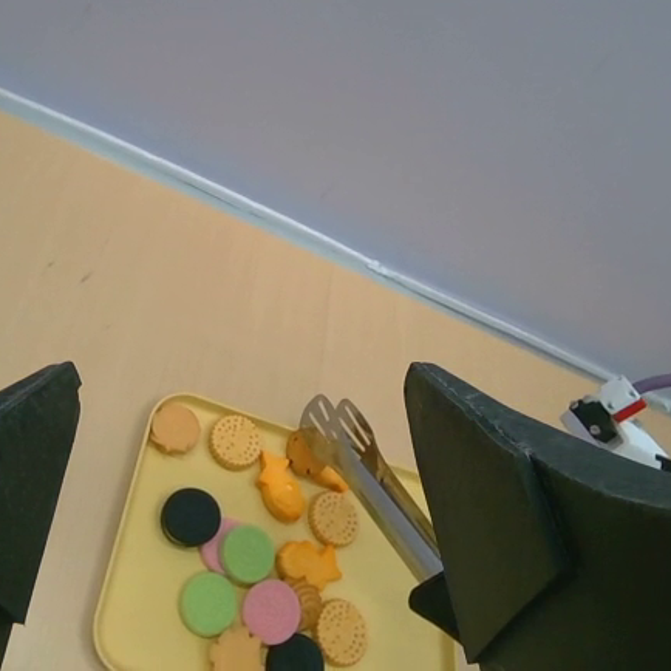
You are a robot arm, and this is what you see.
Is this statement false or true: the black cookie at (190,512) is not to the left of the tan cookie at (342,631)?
false
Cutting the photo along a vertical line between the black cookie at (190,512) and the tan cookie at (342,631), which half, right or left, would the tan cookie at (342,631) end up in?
right
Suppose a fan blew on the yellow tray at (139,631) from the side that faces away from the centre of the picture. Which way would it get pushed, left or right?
right
